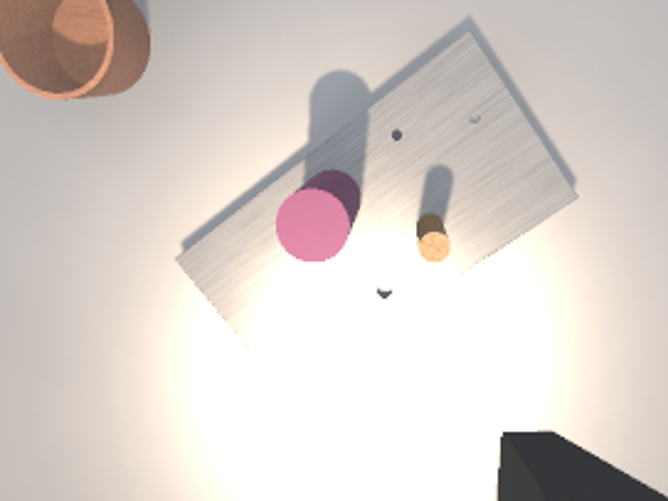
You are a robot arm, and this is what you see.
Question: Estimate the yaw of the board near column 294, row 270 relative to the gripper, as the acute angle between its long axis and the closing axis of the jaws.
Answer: 37 degrees

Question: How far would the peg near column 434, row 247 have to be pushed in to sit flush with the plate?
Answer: 4.1cm

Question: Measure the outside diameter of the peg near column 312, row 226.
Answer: 2.6cm

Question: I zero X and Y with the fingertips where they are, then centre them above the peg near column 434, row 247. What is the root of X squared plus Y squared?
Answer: 4.0cm

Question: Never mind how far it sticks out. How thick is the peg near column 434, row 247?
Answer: 1.2cm

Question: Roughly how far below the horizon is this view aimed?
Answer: 75 degrees

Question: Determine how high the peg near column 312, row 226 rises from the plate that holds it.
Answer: 6.3cm

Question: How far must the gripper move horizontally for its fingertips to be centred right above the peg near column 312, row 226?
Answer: 1.7cm

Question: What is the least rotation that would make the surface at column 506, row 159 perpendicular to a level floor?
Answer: 90 degrees

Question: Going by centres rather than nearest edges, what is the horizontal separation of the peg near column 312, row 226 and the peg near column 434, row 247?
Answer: 4.5cm

